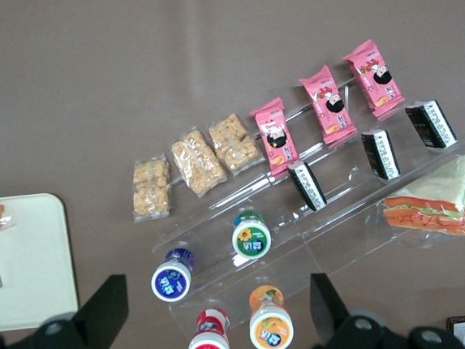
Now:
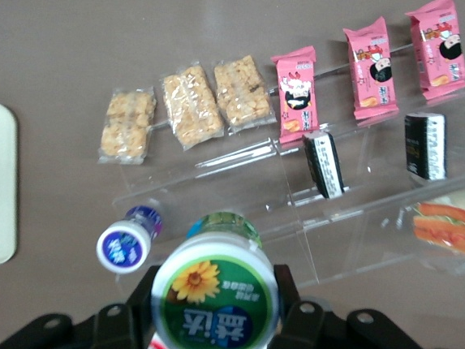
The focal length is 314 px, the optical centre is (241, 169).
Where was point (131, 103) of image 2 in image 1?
[151, 170]
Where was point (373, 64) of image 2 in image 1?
[328, 101]
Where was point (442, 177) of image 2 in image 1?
[397, 175]
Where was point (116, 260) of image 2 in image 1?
[167, 292]
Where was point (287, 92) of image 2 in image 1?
[268, 136]
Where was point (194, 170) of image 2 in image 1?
[210, 212]
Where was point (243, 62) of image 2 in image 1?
[229, 119]
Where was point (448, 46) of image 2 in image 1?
[380, 75]
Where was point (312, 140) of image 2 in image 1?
[293, 170]
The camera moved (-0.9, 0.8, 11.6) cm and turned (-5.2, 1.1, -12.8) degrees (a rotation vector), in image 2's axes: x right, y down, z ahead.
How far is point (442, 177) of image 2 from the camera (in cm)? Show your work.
In image 1: (397, 175)
Lens distortion: small
With the camera's turn undone = (397, 175) rotated by (5.2, -1.1, 12.8) degrees = (387, 180)
Disparity in x = 387 - 442 = -55 px
Pixels from centre = 387 - 241 = 146 px
Depth = (focal length * move right - pixels from centre * move ahead) / disparity = (314 * (-0.9) - 146 * 11.6) / (-55) = (-282.6 - 1693.6) / (-55) = -1976.2 / (-55) = 35.9 cm
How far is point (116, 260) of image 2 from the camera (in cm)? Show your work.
In image 1: (167, 292)
Lens distortion: small
With the camera's turn undone = (167, 292) rotated by (5.2, -1.1, 12.8) degrees = (141, 242)
Disparity in x = 141 - 116 = 25 px
Pixels from centre = 141 - 241 = -100 px
Depth = (focal length * move right - pixels from centre * move ahead) / disparity = (314 * (-0.9) - (-100) * 11.6) / 25 = (-282.6 - (-1160)) / 25 = 877.4 / 25 = 35.1 cm
